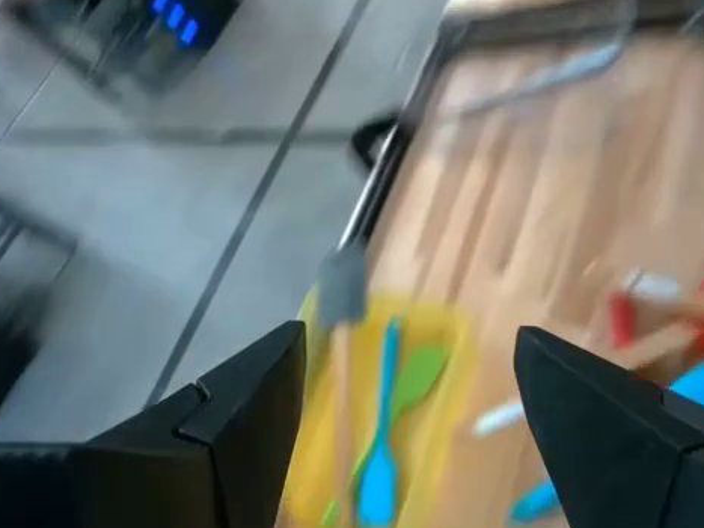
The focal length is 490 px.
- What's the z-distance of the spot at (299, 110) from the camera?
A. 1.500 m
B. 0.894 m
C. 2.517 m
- C. 2.517 m
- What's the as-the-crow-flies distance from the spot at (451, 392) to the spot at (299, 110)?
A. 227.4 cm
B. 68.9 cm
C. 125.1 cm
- A. 227.4 cm
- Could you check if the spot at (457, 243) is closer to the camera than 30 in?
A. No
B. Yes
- B. Yes
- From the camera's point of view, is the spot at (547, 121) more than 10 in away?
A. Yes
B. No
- A. Yes
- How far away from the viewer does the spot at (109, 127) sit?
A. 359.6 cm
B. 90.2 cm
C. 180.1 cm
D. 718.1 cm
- A. 359.6 cm
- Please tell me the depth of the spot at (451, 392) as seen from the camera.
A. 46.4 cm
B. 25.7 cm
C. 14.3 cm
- A. 46.4 cm
